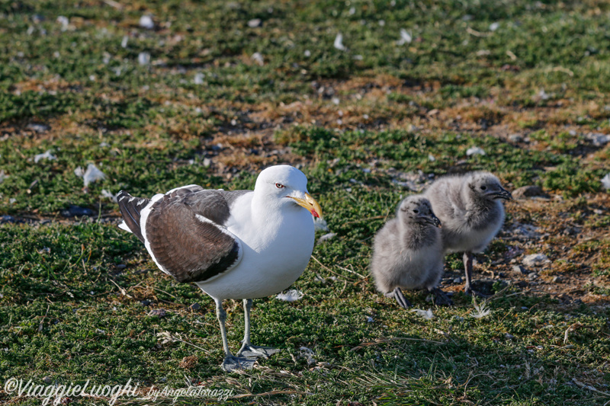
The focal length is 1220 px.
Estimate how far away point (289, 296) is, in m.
11.34
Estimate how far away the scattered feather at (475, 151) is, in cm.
1600.0
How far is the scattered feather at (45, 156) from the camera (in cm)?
1531.2
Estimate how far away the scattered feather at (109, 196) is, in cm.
1414.8
